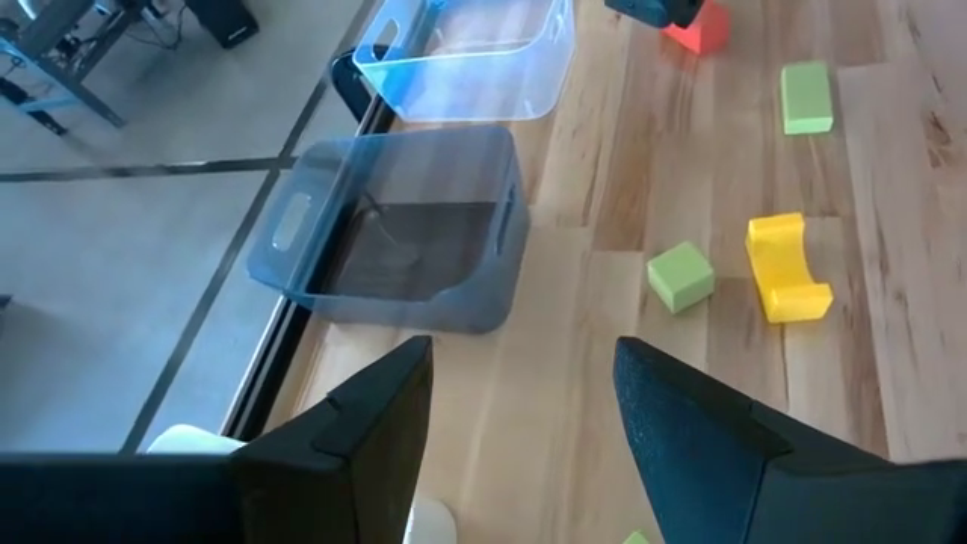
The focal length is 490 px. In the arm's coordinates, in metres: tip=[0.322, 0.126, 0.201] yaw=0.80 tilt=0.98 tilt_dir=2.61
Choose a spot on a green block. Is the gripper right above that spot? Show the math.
Green block: pixel (680, 269)
Where the gripper would land: (636, 508)
Error right in the image ≈ 0.053 m
Error up in the image ≈ 0.132 m
Image right, in the arm's axes = (cos(yaw), sin(yaw)) = (cos(0.80), sin(0.80)) = (0.697, 0.717)
Image up, in the arm's axes = (-sin(yaw), cos(yaw)) = (-0.717, 0.697)
Move = error right · image right + error up · image up = 0.053 · (0.697, 0.717) + 0.132 · (-0.717, 0.697) = (-0.058, 0.130) m
Goal = tip + move = (0.322, 0.126) + (-0.058, 0.130) = (0.264, 0.256) m
Length of the move = √((-0.058)² + 0.130²) = 0.142 m
Lined up (within 0.02 m)? 0.142 ≥ 0.02, so no
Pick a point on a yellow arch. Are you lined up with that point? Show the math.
Yellow arch: pixel (797, 299)
Where the gripper would land: (636, 508)
Error right in the image ≈ 0.110 m
Error up in the image ≈ 0.100 m
Image right, in the arm's axes = (cos(yaw), sin(yaw)) = (cos(0.80), sin(0.80)) = (0.697, 0.717)
Image up, in the arm's axes = (-sin(yaw), cos(yaw)) = (-0.717, 0.697)
Move = error right · image right + error up · image up = 0.110 · (0.697, 0.717) + 0.100 · (-0.717, 0.697) = (0.005, 0.149) m
Goal = tip + move = (0.322, 0.126) + (0.005, 0.149) = (0.327, 0.275) m
Length of the move = √(0.005² + 0.149²) = 0.149 m
Lined up (within 0.02 m)? 0.149 ≥ 0.02, so no
